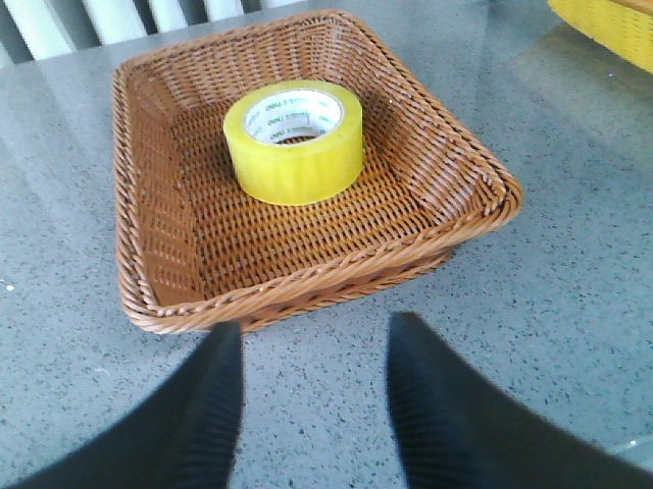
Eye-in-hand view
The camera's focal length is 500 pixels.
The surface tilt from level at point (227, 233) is 2°.
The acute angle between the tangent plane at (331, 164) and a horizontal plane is 89°.
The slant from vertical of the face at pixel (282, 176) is 0°.
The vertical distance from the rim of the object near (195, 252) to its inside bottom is 6 cm.
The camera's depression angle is 47°.
